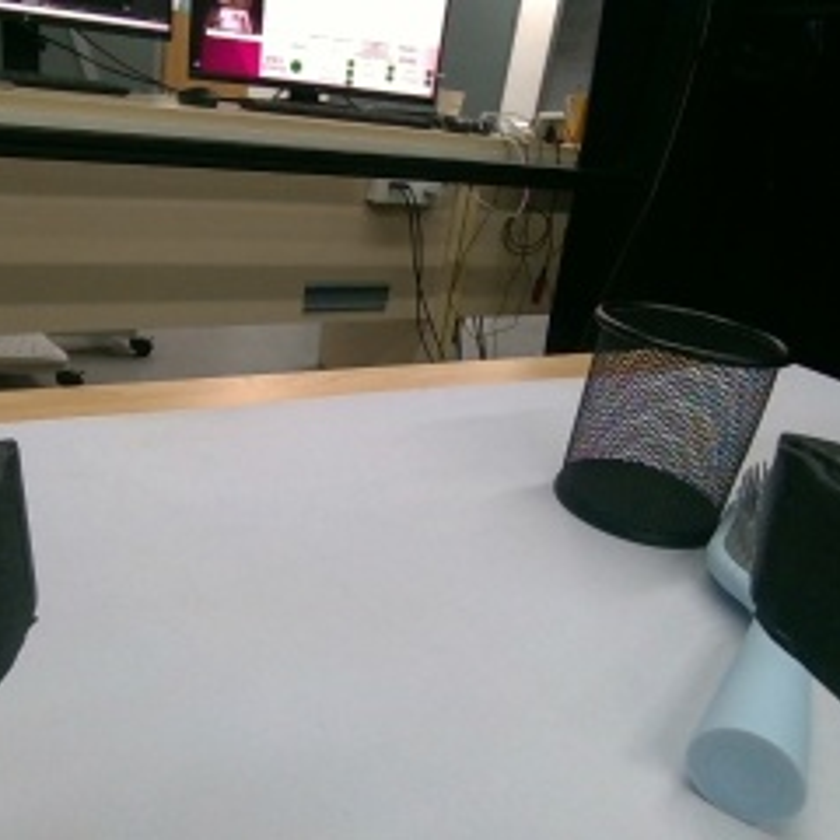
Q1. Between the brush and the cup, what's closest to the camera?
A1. The brush is closer.

